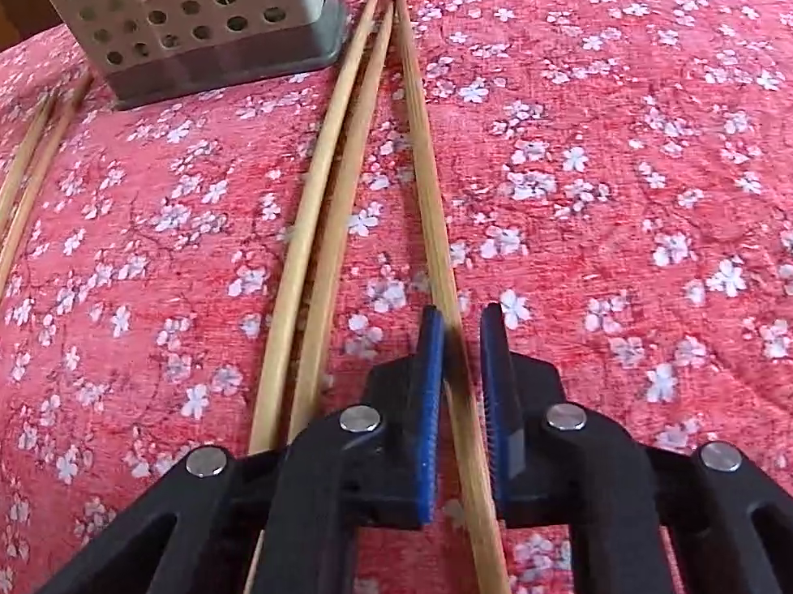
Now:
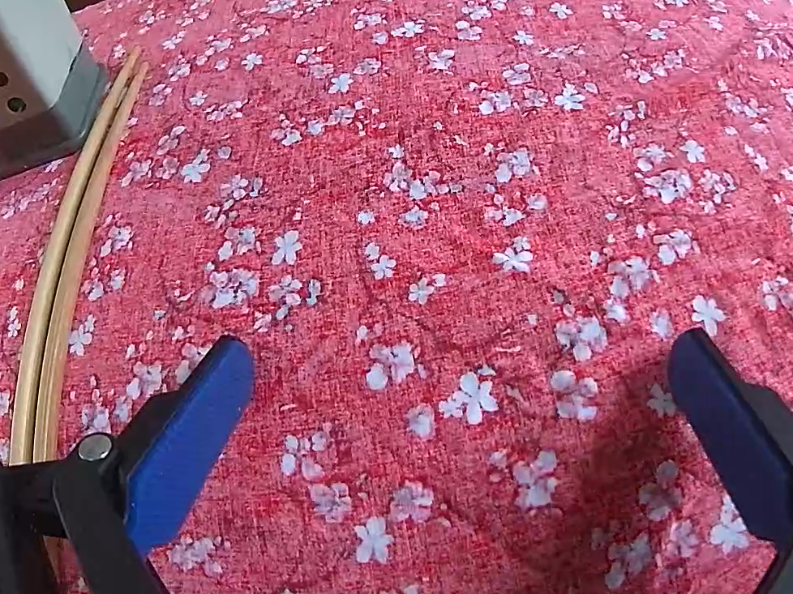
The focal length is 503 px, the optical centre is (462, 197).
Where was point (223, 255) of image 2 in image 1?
[516, 160]
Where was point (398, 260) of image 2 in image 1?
[666, 176]
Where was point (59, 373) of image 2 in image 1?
[340, 251]
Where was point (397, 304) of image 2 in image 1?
[671, 206]
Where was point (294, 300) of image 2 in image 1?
[588, 197]
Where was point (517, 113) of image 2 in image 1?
[732, 85]
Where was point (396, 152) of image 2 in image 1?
[649, 101]
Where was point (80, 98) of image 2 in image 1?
[332, 21]
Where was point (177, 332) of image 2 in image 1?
[478, 217]
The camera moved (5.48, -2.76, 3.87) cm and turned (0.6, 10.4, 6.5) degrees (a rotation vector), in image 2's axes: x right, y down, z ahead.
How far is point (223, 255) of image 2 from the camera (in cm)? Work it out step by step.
Same point in image 1: (516, 160)
Lens distortion: too large to triangulate
Depth by eye ≈ 13.1 cm
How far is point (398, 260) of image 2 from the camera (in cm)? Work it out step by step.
Same point in image 1: (666, 176)
Lens distortion: too large to triangulate
Depth by eye ≈ 13.0 cm
